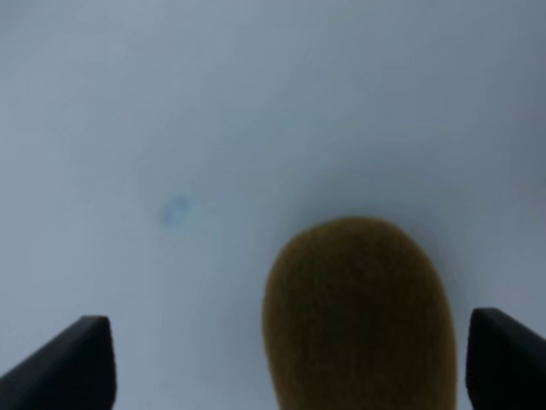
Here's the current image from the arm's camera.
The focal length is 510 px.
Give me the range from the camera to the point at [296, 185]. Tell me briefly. The depth is 16 centimetres.
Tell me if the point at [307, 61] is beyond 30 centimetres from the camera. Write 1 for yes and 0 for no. 0
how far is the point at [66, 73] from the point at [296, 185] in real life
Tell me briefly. Around 8 centimetres, point to point.
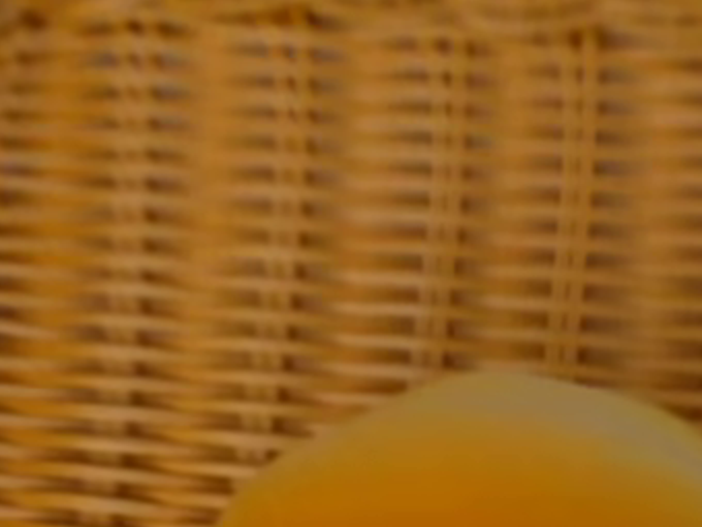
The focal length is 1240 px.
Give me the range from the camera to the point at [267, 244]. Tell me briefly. The depth is 21 centimetres.
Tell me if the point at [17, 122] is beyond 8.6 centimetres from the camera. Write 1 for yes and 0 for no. 1
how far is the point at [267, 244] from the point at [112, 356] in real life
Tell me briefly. Around 3 centimetres, point to point.
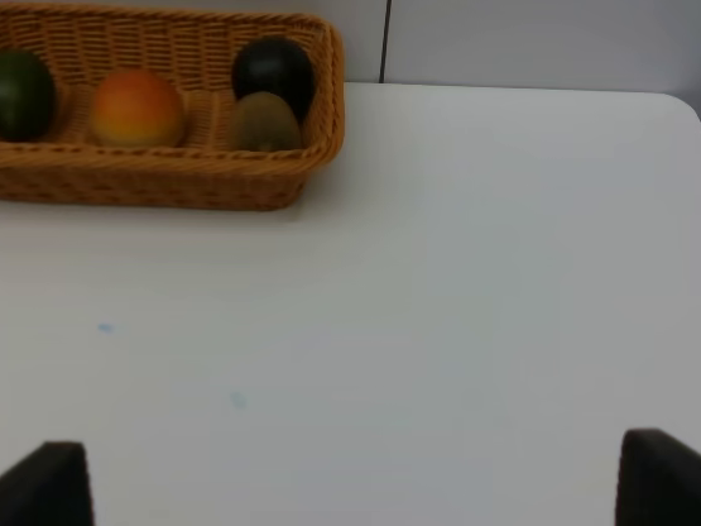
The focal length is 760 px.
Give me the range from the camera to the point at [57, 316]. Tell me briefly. The depth is 44 centimetres.
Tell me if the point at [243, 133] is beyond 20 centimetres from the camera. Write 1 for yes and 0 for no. 1
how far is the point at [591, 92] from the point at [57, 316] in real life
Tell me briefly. Around 44 centimetres, point to point.
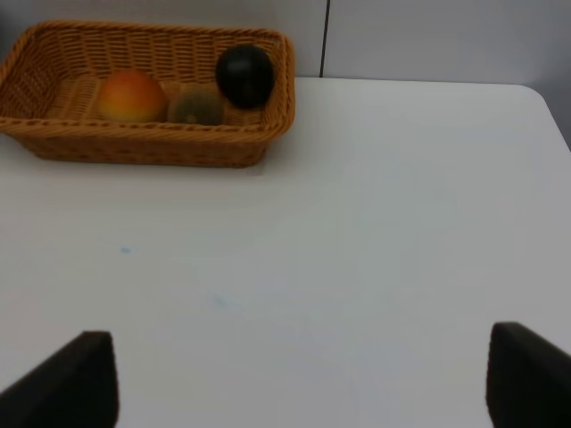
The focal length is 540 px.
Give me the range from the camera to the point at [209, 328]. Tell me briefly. The depth is 39 centimetres.
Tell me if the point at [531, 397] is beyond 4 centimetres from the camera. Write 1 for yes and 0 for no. 1
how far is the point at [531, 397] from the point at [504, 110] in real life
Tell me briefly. Around 53 centimetres, point to point.
